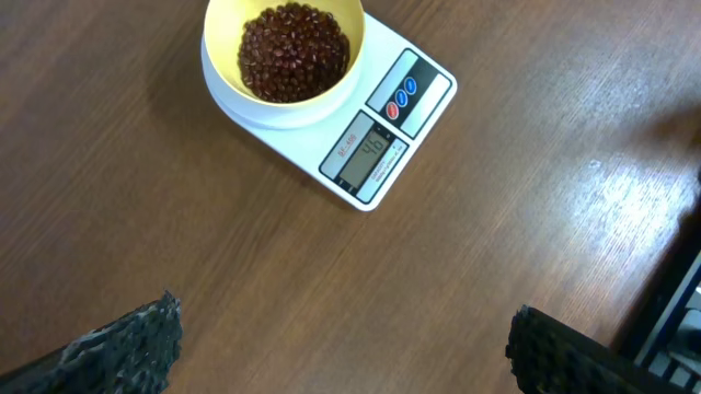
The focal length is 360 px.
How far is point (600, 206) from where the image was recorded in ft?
1.103

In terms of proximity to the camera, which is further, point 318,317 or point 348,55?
point 318,317

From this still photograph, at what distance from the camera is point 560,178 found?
0.338m

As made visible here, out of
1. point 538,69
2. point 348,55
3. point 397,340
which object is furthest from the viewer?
point 538,69

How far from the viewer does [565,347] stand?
7.6cm

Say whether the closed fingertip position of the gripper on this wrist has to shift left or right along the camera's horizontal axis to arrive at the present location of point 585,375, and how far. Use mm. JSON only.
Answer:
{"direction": "right", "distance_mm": 48}

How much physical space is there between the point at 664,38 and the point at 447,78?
0.232 m

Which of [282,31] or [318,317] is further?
[318,317]

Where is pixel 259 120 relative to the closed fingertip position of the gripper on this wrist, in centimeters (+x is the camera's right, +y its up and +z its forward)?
(-7.6, 9.8, 20.1)

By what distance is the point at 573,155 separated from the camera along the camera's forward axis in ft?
1.118

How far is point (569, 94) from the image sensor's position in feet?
1.138

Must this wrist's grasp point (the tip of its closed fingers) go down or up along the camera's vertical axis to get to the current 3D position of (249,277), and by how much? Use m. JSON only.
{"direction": "down", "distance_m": 0.040}

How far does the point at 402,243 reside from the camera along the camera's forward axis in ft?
1.085

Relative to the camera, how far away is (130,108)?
34.2cm

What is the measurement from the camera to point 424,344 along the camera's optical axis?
1.056ft

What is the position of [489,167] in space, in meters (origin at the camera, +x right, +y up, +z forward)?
(0.131, 0.028, 0.339)

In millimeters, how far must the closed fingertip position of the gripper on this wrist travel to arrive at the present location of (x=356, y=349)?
248

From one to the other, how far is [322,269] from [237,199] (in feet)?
0.339

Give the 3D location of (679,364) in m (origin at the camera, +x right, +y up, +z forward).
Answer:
(0.285, -0.145, 0.306)

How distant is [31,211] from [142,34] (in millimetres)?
200

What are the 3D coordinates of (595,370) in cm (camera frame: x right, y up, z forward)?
(4.7, -3.3, 6.8)

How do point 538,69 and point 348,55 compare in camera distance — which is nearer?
point 348,55

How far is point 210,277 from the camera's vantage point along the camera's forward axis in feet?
1.069

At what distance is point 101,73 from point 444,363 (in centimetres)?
42.8

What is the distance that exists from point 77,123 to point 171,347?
34.9cm

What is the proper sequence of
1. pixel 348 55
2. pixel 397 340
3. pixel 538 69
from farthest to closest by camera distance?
pixel 538 69, pixel 397 340, pixel 348 55

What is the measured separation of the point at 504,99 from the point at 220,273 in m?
0.317
